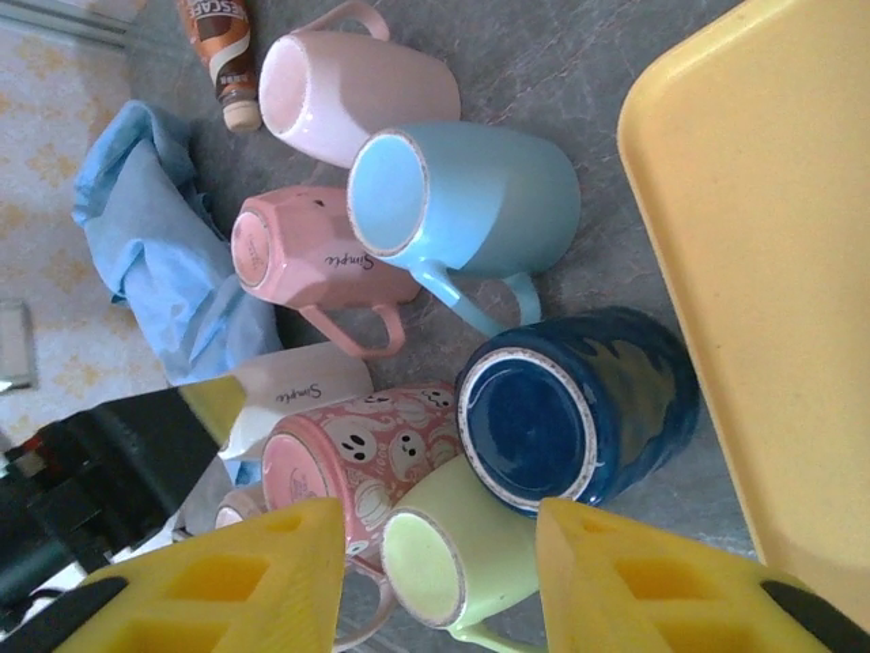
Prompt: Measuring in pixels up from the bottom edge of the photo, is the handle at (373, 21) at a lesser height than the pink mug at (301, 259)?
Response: no

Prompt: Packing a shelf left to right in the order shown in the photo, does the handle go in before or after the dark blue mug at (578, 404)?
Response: before

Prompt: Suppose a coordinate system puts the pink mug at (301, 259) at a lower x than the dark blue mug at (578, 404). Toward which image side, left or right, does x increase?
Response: right

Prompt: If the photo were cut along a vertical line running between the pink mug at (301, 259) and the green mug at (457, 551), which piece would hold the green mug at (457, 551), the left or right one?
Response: right

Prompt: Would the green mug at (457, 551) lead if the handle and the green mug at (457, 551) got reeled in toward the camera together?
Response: yes

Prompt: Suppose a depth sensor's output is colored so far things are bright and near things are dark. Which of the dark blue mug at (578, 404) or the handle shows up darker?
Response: the dark blue mug

